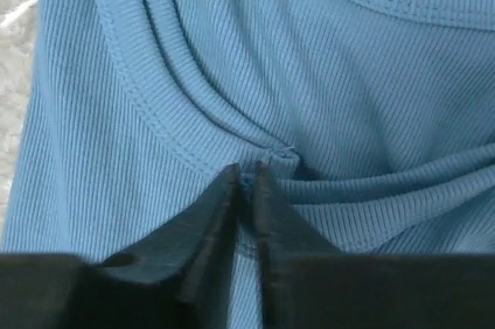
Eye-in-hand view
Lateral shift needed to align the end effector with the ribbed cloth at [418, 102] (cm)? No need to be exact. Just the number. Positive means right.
6
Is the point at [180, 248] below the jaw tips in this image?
yes
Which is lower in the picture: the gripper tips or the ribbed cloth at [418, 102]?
the gripper tips
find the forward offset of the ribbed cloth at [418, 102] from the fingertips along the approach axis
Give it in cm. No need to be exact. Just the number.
2
